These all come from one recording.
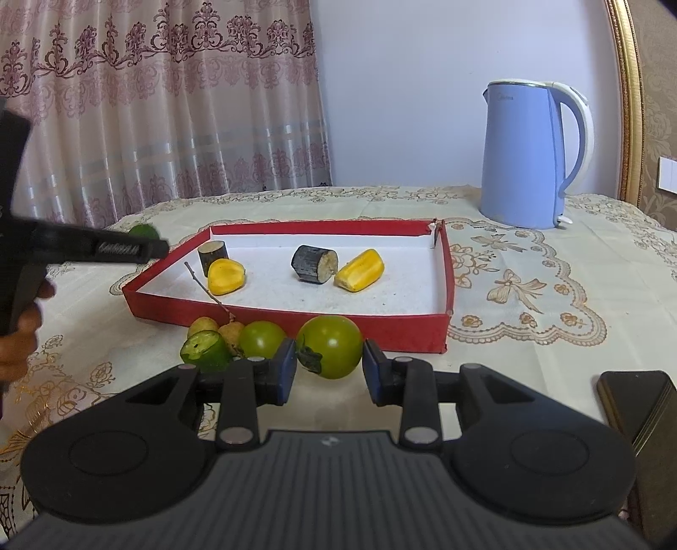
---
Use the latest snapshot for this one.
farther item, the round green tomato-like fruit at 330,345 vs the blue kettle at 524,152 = The blue kettle
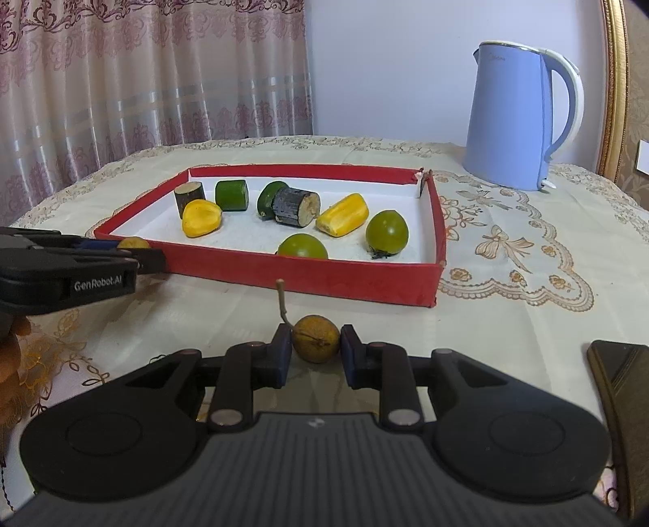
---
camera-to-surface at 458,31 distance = 819 mm
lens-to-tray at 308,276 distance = 200 mm
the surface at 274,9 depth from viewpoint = 1006 mm
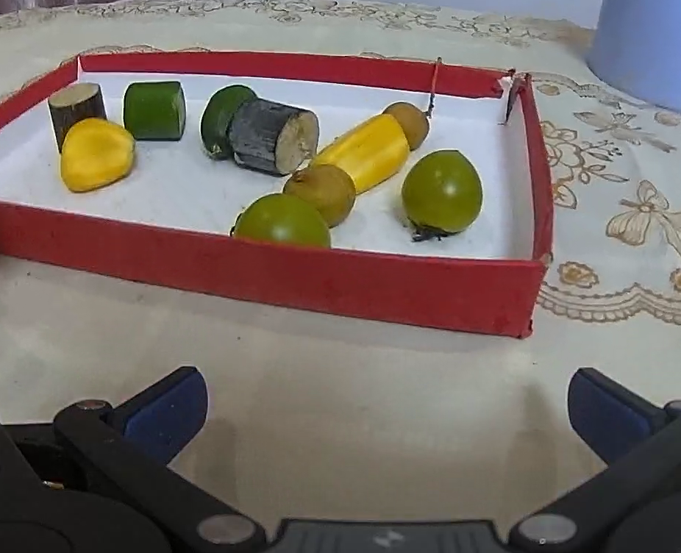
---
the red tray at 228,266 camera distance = 194 mm
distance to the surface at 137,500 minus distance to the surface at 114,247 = -137 mm
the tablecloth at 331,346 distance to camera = 193 mm
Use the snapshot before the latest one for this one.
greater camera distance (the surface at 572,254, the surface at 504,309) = The surface at 572,254
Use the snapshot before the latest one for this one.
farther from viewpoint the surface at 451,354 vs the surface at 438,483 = The surface at 451,354
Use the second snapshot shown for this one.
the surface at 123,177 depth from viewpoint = 549 mm
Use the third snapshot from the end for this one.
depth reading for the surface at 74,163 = 722 mm
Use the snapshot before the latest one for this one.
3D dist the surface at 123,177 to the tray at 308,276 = 574 mm
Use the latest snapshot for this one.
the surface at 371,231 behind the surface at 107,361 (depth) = 59 mm
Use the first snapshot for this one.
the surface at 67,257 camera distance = 127 mm
